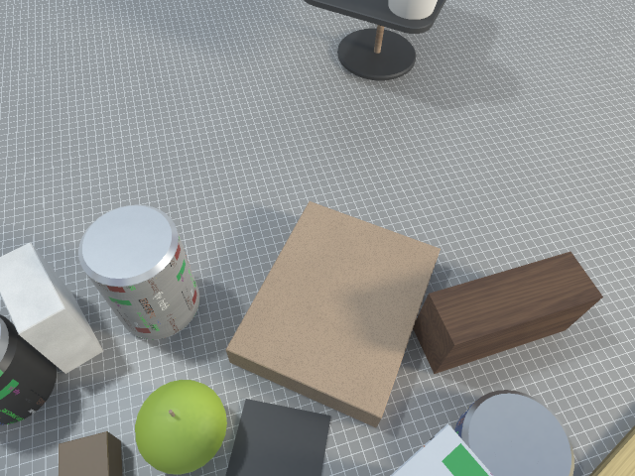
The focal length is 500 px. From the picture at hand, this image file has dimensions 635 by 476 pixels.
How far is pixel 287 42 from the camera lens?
2.285 ft

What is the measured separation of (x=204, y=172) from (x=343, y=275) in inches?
8.41

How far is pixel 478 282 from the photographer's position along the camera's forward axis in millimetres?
414

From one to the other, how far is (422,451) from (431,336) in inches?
6.80

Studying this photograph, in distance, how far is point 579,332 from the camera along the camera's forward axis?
46.7 cm

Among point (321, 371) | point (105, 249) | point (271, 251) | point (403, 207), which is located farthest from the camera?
point (403, 207)

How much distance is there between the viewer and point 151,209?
39.4 centimetres

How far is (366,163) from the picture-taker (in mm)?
576

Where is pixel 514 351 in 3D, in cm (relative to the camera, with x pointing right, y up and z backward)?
(18.0, -10.4, -45.5)

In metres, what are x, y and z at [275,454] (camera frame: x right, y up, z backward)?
(-0.034, -0.173, -0.397)

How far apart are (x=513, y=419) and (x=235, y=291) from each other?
10.44 inches

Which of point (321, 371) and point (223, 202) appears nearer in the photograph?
point (321, 371)

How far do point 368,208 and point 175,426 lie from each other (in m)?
0.296

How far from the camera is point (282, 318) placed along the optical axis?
42.9 centimetres

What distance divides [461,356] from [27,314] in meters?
0.342

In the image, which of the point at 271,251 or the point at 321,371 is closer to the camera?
the point at 321,371

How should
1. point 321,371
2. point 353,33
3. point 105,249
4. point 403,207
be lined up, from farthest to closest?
point 353,33
point 403,207
point 321,371
point 105,249

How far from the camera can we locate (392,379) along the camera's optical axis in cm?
40.3

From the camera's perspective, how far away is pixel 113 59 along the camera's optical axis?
0.664 m

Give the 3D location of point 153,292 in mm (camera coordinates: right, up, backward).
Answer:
(-125, -41, -380)

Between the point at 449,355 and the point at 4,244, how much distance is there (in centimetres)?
44.2

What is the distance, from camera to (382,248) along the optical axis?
473 mm

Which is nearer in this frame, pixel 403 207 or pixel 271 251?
pixel 271 251
